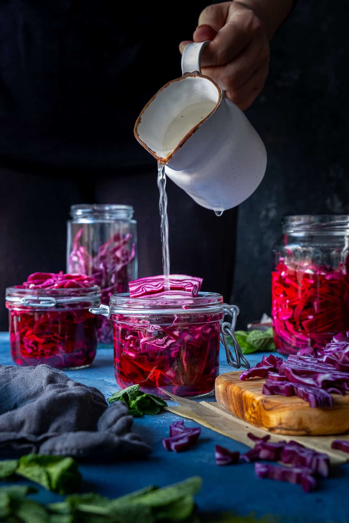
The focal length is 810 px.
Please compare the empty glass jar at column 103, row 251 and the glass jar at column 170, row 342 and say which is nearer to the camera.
The glass jar.

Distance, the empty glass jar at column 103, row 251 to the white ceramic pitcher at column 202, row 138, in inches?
Approx. 12.4 in.

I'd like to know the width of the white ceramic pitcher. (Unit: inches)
Approx. 3.4 in.

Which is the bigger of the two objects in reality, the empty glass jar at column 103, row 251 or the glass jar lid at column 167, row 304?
The empty glass jar.

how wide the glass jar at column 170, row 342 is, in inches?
Approx. 4.0 in.

